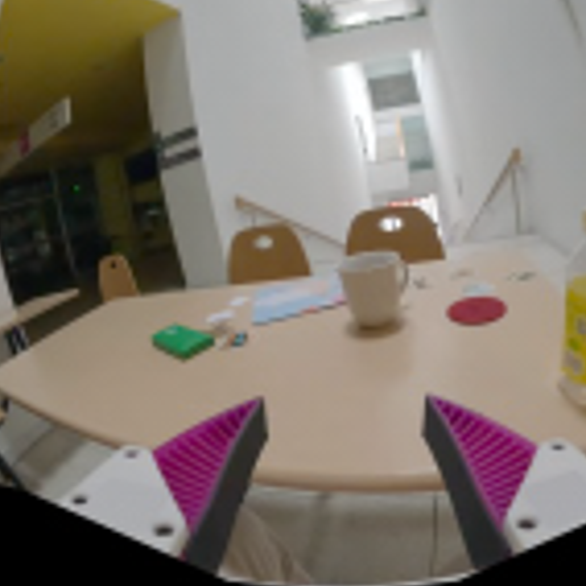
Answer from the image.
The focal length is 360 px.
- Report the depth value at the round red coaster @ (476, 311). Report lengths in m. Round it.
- 0.46 m.
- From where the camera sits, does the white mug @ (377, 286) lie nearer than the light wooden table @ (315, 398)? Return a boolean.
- False
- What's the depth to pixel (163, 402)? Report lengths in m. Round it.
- 0.43 m.
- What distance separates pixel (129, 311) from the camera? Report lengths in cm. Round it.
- 94 cm.
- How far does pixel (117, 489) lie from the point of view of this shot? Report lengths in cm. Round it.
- 8 cm.
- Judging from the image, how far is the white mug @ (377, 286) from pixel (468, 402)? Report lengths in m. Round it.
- 0.22 m.
